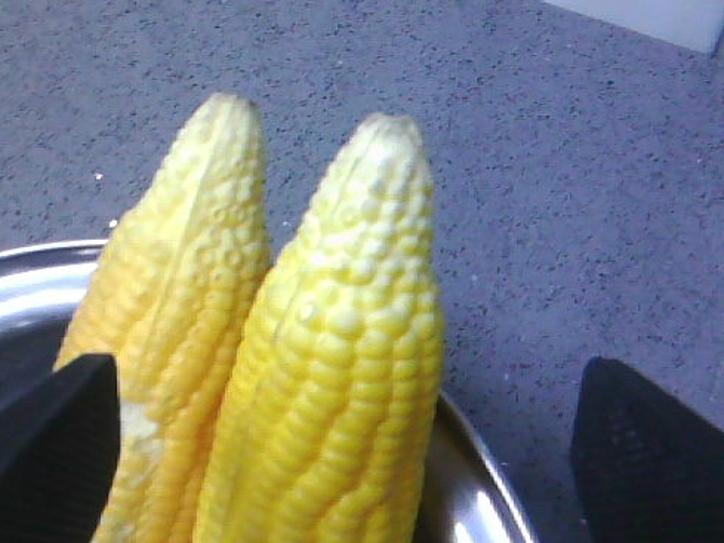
Prompt: Nearer to camera: the spot at pixel 669,182, or the spot at pixel 179,290?
Response: the spot at pixel 179,290

Prompt: Quick one: the spot at pixel 597,68 or the spot at pixel 148,224, which is farther out from the camera?
Response: the spot at pixel 597,68

Prompt: What's the z-distance of the spot at pixel 364,219 from the camera (centimetres)?
Response: 13.8 centimetres

Prompt: Depth to the spot at pixel 327,193, please. I need it in centimetres.
Response: 13.9 centimetres

Prompt: how far away is the spot at pixel 582,413 from the camera in this shot
I need it in centimetres.
Response: 12.2 centimetres

